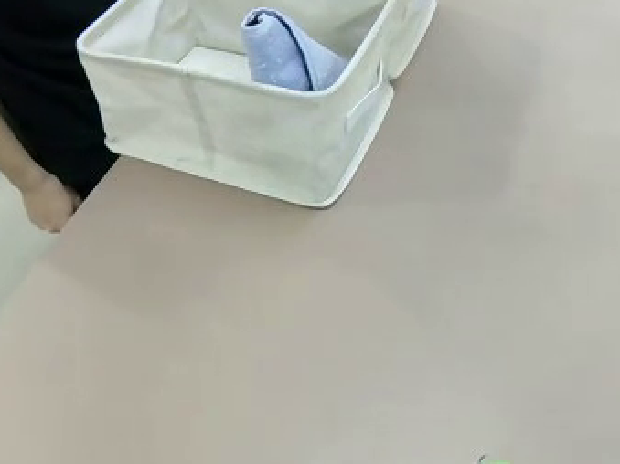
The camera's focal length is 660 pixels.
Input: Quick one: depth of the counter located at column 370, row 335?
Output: It's 572 mm away.
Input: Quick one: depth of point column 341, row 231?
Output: It's 646 mm away.
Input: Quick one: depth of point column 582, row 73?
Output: It's 819 mm away.
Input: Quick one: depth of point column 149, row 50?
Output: It's 744 mm away.
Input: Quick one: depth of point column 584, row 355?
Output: It's 560 mm away.
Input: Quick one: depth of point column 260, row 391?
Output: It's 537 mm away.
